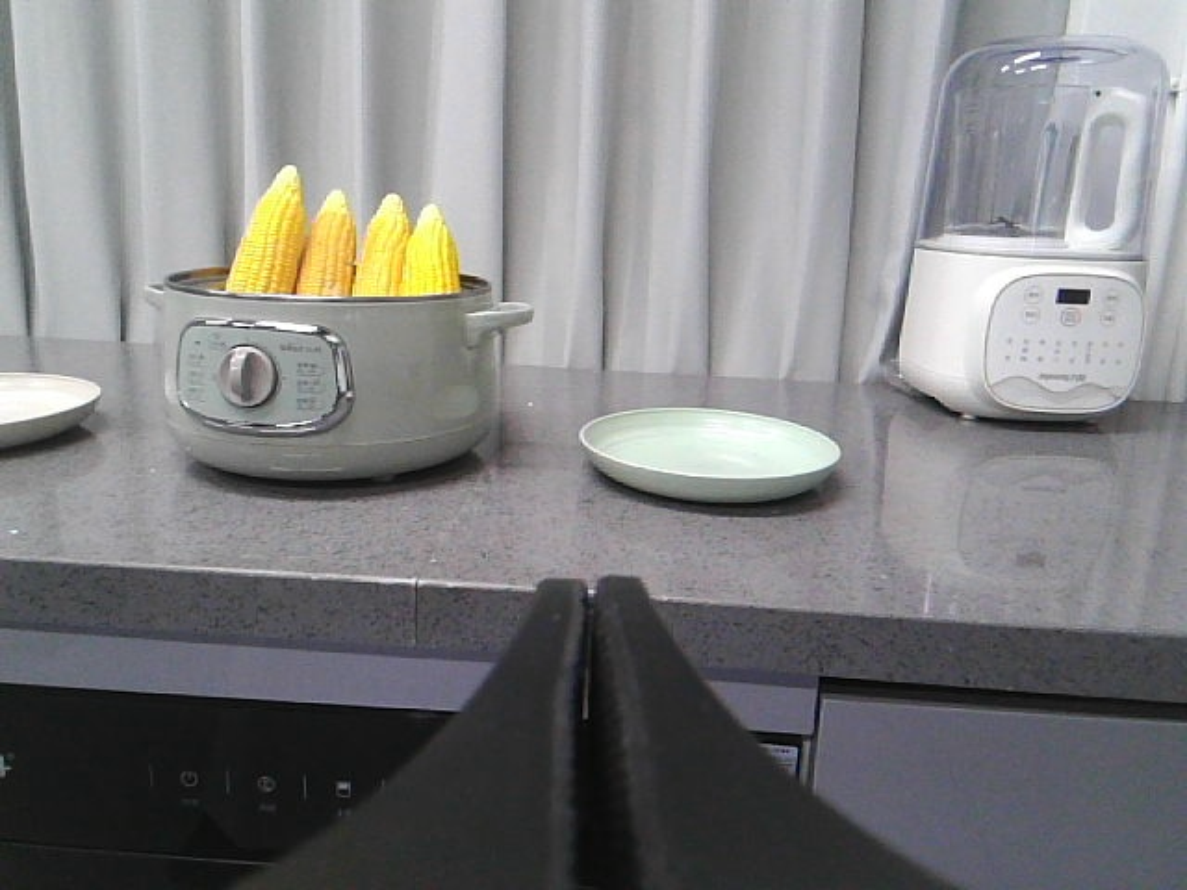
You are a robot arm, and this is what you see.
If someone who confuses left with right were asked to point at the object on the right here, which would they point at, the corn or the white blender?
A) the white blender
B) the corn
B) the corn
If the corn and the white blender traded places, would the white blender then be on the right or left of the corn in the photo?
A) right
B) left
B) left
